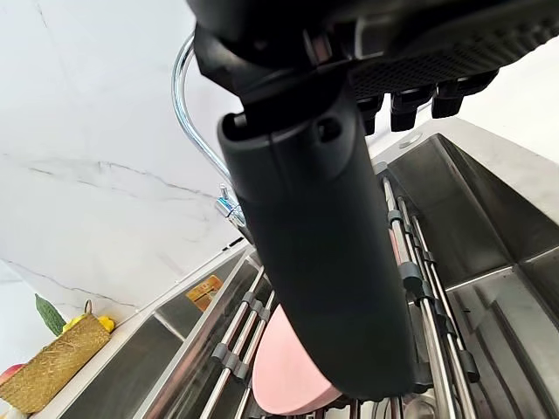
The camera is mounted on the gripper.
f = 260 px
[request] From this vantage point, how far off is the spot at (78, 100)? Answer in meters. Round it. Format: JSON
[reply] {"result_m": 0.48}
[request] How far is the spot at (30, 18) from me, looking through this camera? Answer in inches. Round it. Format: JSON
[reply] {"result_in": 17}
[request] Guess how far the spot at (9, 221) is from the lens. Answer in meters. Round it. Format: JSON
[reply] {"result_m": 0.59}
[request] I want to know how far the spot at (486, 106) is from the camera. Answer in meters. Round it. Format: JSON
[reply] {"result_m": 0.42}
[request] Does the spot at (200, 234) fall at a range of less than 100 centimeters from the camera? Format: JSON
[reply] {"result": true}
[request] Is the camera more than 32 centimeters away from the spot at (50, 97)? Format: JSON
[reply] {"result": true}
